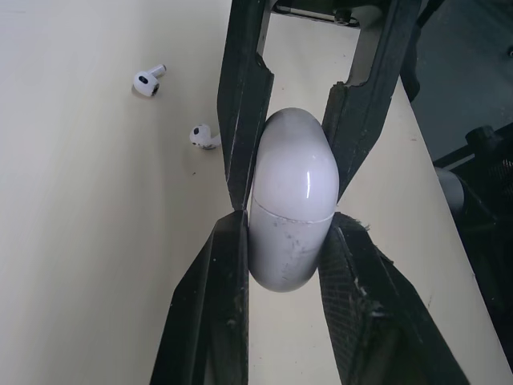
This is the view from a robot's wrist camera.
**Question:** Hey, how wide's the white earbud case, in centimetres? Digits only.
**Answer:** 1.9

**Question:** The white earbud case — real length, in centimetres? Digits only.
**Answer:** 5.0

